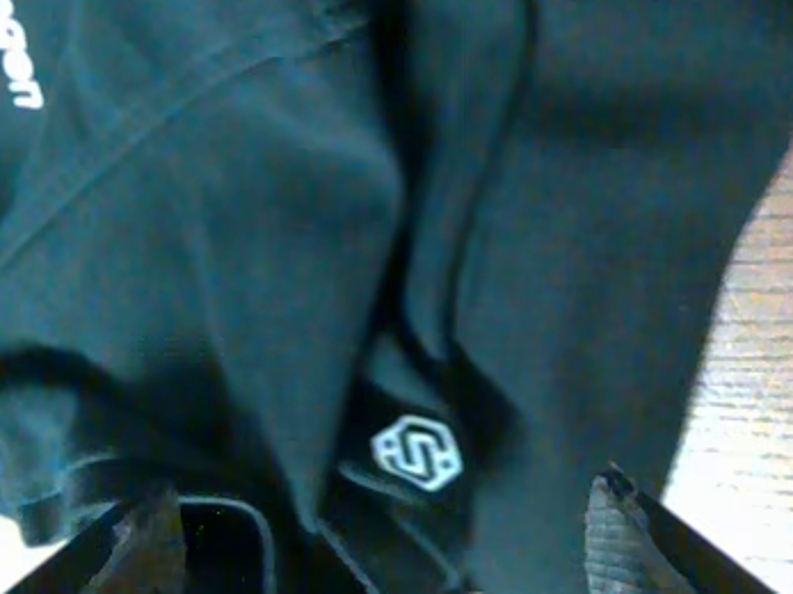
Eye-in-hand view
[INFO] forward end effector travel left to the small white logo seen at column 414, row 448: 8.6 centimeters
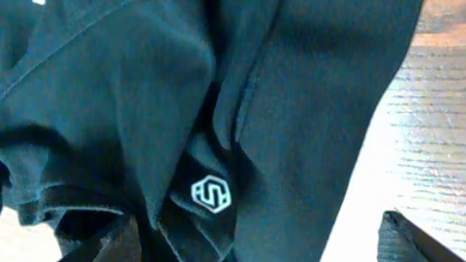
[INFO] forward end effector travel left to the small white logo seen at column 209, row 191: 7.4 centimeters
